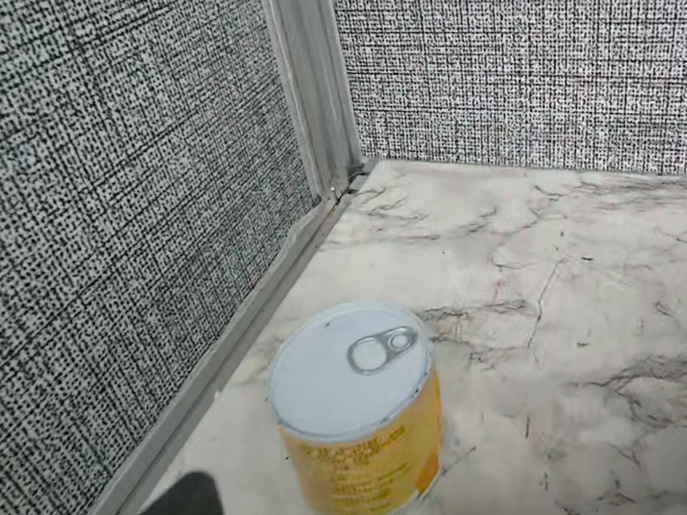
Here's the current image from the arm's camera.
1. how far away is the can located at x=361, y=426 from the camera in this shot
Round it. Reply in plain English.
From the viewpoint of this photo, the can located at x=361, y=426 is 25 centimeters away.
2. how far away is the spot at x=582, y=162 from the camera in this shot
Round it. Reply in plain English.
From the viewpoint of this photo, the spot at x=582, y=162 is 47 centimeters away.
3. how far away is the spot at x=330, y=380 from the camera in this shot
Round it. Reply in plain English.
From the viewpoint of this photo, the spot at x=330, y=380 is 27 centimeters away.
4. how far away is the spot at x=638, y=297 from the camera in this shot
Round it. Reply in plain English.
From the viewpoint of this photo, the spot at x=638, y=297 is 33 centimeters away.
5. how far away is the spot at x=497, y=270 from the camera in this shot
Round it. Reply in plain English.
From the viewpoint of this photo, the spot at x=497, y=270 is 38 centimeters away.
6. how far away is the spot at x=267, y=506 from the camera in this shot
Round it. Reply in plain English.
From the viewpoint of this photo, the spot at x=267, y=506 is 30 centimeters away.
